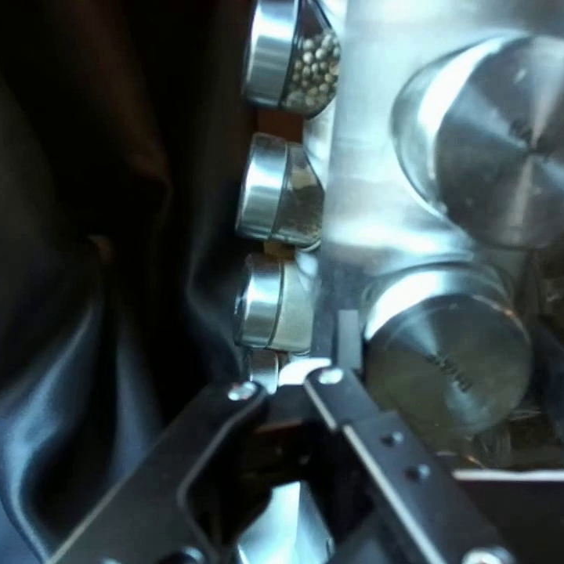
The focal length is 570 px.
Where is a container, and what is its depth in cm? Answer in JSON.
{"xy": [280, 206], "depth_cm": 20.9}
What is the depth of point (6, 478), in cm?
24.6
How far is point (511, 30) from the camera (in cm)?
15.7
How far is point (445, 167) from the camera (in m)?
0.148
